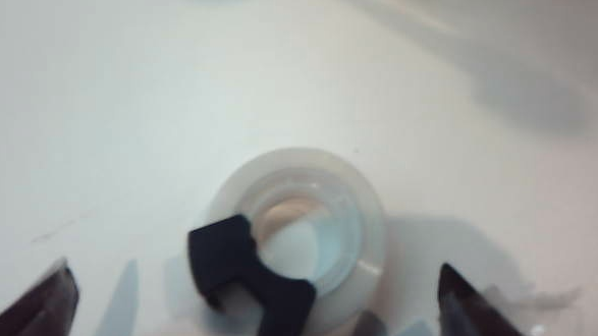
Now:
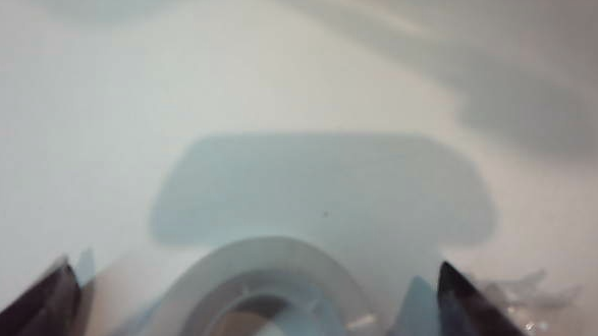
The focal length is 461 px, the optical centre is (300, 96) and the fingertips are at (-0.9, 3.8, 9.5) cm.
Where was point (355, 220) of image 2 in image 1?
[381, 159]
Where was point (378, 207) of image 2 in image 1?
[401, 153]
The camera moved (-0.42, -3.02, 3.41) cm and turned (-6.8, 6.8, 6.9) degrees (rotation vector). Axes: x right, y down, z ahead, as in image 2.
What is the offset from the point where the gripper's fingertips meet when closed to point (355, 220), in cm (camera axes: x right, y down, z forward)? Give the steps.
Same point in image 1: (381, 159)
Lens distortion: small
Without the rotation = (381, 159) rotated by (6.8, -6.8, -6.9) degrees = (329, 97)
Shift in y = 97 − 220 = -123 px
Pixels from centre = 97 − 96 = 1 px
Depth = (focal length × move down − pixels from centre × move ahead) / shift = (461 × (-3.02) − 1 × 3.41) / (-123) = (-1392.22 − 3.41) / (-123) = -1395.63 / (-123) = 11.3 cm
Right of the camera = (x − centre x) × depth / focal length = (355 − 300) × 11.3 / 461 = 1.3 cm
Down from the camera = (y − centre y) × depth / focal length = (220 − 96) × 11.3 / 461 = 3.0 cm
From the fingertips = (right, down, depth) − fingertips = (1.3, 3.0, 11.3) − (-0.9, 3.8, 9.5) = (2.2, -0.8, 1.8) cm
Would the fingertips close on that exact spot? no
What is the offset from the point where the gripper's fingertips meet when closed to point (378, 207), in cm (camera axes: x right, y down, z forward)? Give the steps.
Same point in image 1: (401, 153)
Lens distortion: small
Without the rotation = (401, 153) rotated by (6.8, -6.8, -6.9) degrees = (347, 89)
Shift in y = 89 − 207 = -118 px
Pixels from centre = 89 − 96 = -7 px
Depth = (focal length × move down − pixels from centre × move ahead) / shift = (461 × (-3.02) − (-7) × 3.41) / (-118) = (-1392.22 − (-23.87)) / (-118) = -1368.35 / (-118) = 11.6 cm
Right of the camera = (x − centre x) × depth / focal length = (378 − 300) × 11.6 / 461 = 2.0 cm
Down from the camera = (y − centre y) × depth / focal length = (207 − 96) × 11.6 / 461 = 2.8 cm
From the fingertips = (right, down, depth) − fingertips = (2.0, 2.8, 11.6) − (-0.9, 3.8, 9.5) = (2.9, -1.0, 2.1) cm
Would the fingertips close on that exact spot? no
